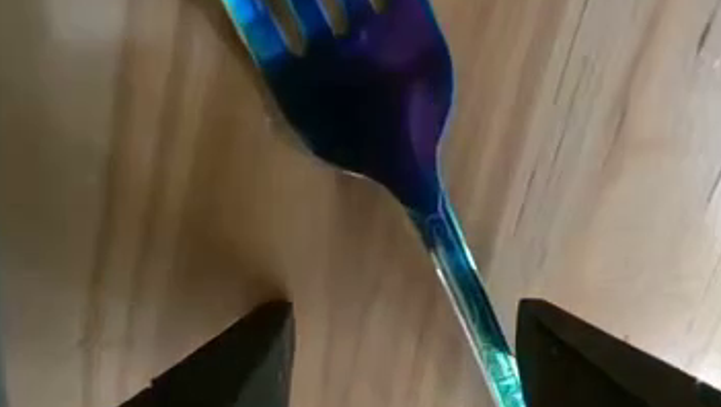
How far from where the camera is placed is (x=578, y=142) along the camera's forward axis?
9.5 centimetres

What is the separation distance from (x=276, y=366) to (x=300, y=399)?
0.02m

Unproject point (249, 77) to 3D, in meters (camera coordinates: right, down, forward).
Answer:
(-0.014, -0.016, 0.083)

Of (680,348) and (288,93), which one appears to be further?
(680,348)

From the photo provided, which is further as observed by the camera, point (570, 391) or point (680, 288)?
point (680, 288)

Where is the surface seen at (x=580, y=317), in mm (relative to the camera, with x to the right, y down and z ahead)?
(36, 18, 108)

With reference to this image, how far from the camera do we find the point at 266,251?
93 millimetres

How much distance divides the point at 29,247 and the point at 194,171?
0.077 ft

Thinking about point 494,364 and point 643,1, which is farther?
point 494,364

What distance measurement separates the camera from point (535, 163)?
0.10 metres

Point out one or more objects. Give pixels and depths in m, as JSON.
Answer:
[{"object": "slim iridescent-blue metal fork", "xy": [356, 68], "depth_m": 0.085}]

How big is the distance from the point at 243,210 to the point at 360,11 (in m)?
0.03

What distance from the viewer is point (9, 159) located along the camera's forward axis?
0.263 feet

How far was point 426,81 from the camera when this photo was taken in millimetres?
87

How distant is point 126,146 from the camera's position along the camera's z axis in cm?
8.2

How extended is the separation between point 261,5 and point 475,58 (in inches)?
1.10

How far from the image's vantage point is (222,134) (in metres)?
0.09

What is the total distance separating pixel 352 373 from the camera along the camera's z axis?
0.338 ft
